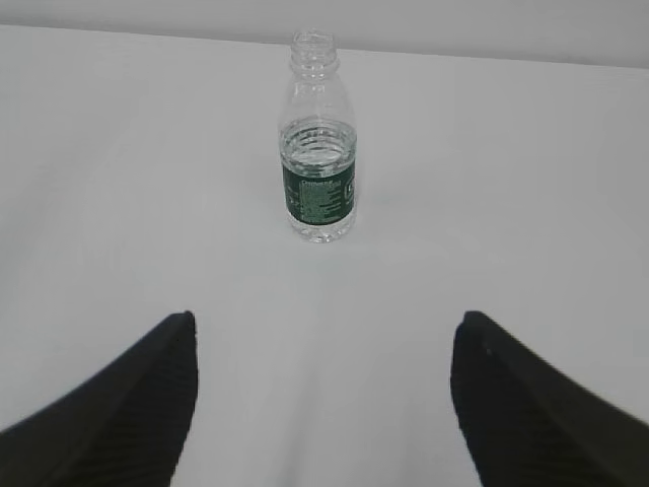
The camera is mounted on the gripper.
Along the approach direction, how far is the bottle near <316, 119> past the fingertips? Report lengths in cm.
25.3 centimeters
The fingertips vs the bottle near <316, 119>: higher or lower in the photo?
lower
